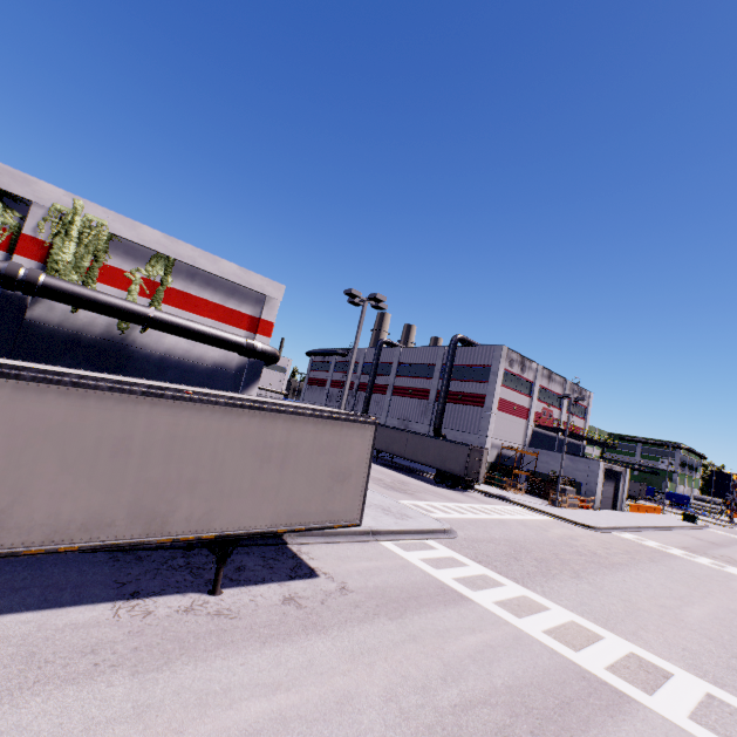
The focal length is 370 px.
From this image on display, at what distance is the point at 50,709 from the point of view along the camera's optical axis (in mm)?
4430

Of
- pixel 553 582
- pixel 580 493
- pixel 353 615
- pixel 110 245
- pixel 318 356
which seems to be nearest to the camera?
pixel 353 615

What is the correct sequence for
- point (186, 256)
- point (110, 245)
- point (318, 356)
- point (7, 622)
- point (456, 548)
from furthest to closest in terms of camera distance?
point (318, 356)
point (186, 256)
point (110, 245)
point (456, 548)
point (7, 622)

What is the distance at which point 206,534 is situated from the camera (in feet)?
24.0

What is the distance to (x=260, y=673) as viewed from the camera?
18.9 feet

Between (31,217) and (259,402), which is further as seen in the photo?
(31,217)

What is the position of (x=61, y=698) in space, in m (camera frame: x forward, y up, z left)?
(4.59, -4.09, 3.80)

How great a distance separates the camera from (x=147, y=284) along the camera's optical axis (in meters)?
19.1

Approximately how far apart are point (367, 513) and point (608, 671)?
374 inches

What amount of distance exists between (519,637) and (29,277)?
68.8 feet

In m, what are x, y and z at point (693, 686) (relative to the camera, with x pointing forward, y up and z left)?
(8.29, -7.04, -7.18)

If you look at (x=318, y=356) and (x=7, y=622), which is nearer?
(x=7, y=622)

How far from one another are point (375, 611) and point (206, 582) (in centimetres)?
378

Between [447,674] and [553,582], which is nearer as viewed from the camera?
[447,674]

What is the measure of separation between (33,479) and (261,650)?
4.57m

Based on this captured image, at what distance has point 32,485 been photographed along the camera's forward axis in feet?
18.8

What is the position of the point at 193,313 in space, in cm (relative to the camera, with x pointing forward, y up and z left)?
(2052, 299, 957)

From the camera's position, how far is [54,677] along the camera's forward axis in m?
4.87

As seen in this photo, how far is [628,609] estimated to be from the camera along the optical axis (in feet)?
40.0

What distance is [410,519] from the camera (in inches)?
656

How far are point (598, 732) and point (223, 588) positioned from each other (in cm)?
722

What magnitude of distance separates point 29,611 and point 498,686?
8.07 meters

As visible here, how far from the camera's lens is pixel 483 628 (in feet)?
28.8
